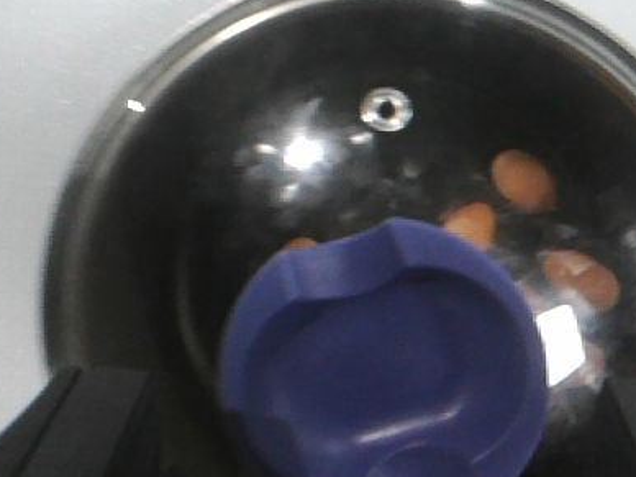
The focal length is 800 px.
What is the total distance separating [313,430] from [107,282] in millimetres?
96

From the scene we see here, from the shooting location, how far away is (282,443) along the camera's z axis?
15.4cm

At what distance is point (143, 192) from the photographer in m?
0.232

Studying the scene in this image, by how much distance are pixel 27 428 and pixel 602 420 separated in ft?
0.237

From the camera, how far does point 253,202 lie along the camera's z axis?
0.277 m

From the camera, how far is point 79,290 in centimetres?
21.3

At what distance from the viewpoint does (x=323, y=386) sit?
0.154 meters

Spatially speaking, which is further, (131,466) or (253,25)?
(253,25)

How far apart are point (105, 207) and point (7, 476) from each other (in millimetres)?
135

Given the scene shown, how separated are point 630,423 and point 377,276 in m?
0.061

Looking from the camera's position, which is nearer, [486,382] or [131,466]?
[131,466]

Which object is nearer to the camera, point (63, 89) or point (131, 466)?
point (131, 466)

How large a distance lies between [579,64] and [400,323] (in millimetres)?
80

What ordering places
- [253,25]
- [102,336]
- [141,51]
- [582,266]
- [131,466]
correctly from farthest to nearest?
[141,51] → [582,266] → [102,336] → [253,25] → [131,466]

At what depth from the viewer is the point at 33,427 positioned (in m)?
0.095

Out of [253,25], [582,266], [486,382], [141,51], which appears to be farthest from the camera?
[141,51]

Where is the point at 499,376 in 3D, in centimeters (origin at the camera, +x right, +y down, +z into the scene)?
(3.4, 2.6, 15.0)

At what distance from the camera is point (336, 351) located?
15.3 centimetres

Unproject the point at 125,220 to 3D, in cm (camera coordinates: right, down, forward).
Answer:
(-5.4, -0.5, 22.9)

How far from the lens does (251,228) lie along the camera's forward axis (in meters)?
0.280

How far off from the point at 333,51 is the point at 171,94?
4.7 cm

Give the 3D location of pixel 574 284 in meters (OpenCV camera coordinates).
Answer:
(0.086, 0.015, 0.266)

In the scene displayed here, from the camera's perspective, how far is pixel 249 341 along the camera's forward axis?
0.494 feet
